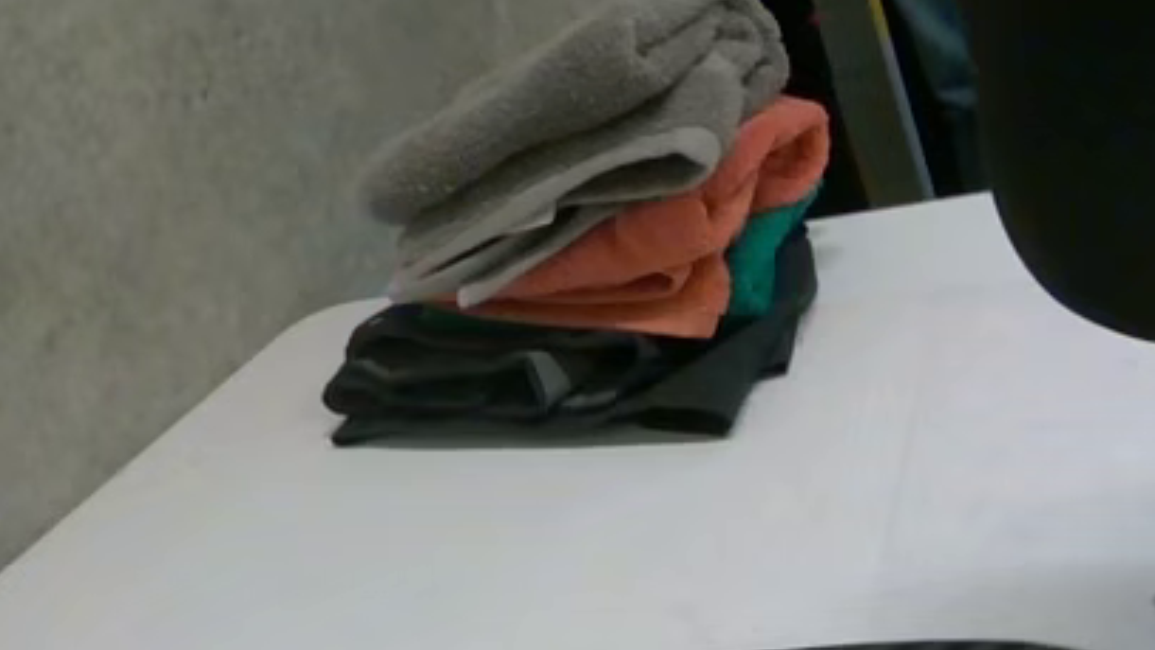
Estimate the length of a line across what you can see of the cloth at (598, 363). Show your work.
Physical span ≈ 27.4 cm
Edge pixels: (331, 410), (798, 328)
Span in pixels = √((798 − 331)² + (410 − 328)²) = 474 px
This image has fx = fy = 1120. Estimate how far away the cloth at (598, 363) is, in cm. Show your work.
Depth = focal length × physical span / span in pixels = 1120 × 27.4 / 474 = 64.7 cm
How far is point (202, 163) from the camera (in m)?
0.909
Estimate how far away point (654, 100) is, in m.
0.531
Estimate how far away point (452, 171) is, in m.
0.582
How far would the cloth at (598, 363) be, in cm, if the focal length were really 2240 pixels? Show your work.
Depth = focal length × physical span / span in pixels = 2240 × 27.4 / 474 = 129.5 cm
